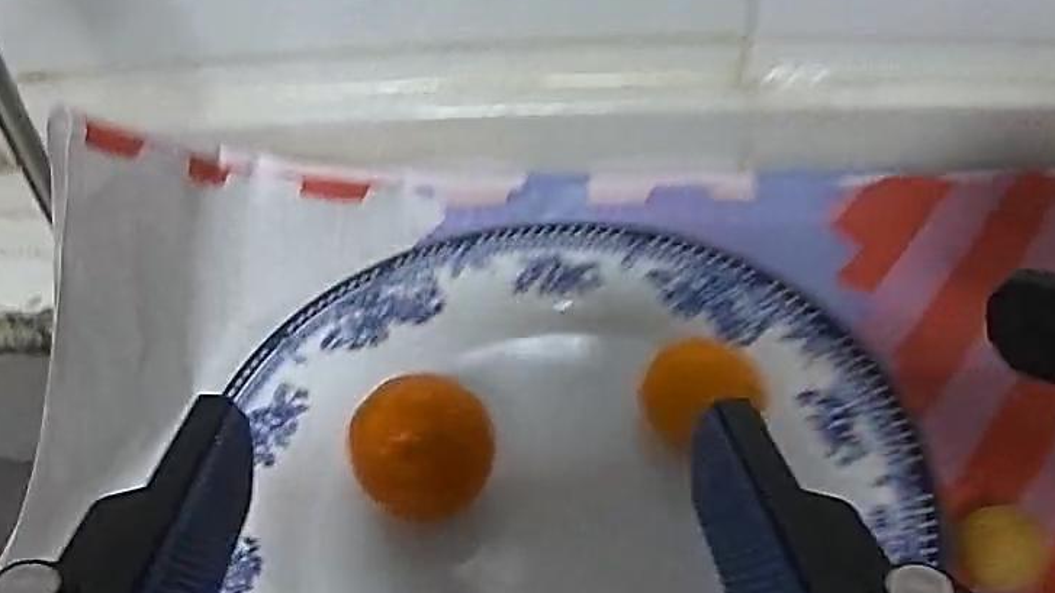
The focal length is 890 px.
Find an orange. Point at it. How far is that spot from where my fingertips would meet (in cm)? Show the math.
Where the fingertips would meet: at (469, 419), depth ≈ 13.1 cm
Orange: at (421, 441), depth ≈ 22.6 cm
Forward = object depth - fingertip depth = 22.6 - 13.1 = 9.5 cm
Right of the fingertips ≈ -1.3 cm
Down from the fingertips ≈ 3.2 cm
Distance = √(forward² + right² + down²) = √(9.5² + (-1.3)² + 3.2²) = 10.1 cm
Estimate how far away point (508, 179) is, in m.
0.33
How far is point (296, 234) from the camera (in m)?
0.31
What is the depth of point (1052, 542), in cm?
21.4
